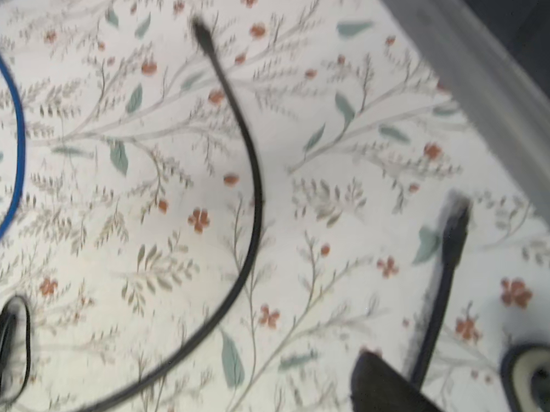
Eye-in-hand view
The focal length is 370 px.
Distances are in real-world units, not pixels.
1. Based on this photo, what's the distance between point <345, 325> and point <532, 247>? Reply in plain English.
It comes to 12.3 centimeters.
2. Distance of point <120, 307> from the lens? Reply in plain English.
Approximately 25.9 centimeters.
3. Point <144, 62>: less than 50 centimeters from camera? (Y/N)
Y
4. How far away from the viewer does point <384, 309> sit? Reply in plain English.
It's roughly 27.0 centimeters from the lens.
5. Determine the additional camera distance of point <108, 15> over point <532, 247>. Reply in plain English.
Point <108, 15> is 5.5 centimeters farther back.
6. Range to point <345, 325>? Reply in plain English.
Somewhere near 26.6 centimeters.
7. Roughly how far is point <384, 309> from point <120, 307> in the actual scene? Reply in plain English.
17.6 centimeters or so.
